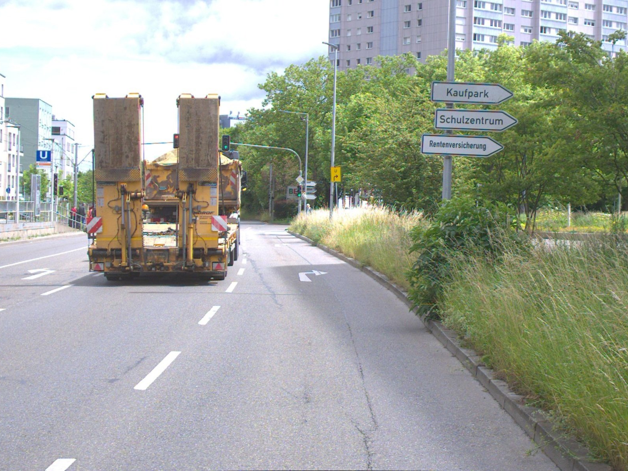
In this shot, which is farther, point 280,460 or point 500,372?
point 500,372

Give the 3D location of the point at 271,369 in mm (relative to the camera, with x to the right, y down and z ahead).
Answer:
(-405, 1276, 12950)

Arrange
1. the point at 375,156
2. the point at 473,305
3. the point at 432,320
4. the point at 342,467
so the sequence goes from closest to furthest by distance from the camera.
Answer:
the point at 342,467
the point at 473,305
the point at 432,320
the point at 375,156

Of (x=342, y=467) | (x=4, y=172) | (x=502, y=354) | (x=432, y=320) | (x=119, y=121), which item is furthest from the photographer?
(x=4, y=172)

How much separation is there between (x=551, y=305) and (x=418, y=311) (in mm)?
8722

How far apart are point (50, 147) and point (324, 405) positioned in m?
56.9

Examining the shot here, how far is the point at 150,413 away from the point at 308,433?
1.45m

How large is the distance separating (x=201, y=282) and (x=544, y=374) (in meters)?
16.6

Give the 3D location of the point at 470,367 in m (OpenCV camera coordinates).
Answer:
(1.49, 1.25, 12.88)

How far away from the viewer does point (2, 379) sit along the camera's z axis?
12.0 meters

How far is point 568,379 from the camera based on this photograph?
27.5 feet

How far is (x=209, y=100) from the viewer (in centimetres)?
2410

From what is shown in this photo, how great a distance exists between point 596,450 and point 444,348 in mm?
6911

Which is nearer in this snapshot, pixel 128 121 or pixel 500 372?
pixel 500 372

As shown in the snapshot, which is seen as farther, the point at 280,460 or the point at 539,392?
the point at 539,392

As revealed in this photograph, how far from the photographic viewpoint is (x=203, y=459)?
27.1 feet

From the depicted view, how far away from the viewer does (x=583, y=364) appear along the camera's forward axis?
782cm

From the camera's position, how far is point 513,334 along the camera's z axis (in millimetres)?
10914

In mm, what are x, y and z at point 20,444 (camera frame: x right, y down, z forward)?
(-1894, 1338, 8694)

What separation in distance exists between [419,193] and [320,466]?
49.1m

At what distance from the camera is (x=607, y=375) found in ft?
25.0

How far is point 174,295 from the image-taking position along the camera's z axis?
2210 centimetres

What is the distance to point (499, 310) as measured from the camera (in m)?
11.7
